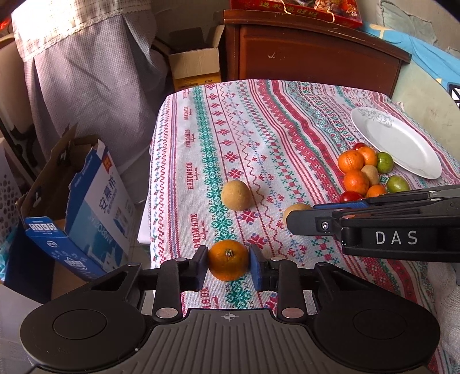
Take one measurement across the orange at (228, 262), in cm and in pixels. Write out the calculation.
Actual span ≈ 2.9 cm
Endpoints: (227, 239), (230, 281)
Apparent span = √((230 - 227)² + (281 - 239)²) = 42 px
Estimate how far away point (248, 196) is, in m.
0.19
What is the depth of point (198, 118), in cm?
31.0
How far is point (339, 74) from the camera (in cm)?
38.9
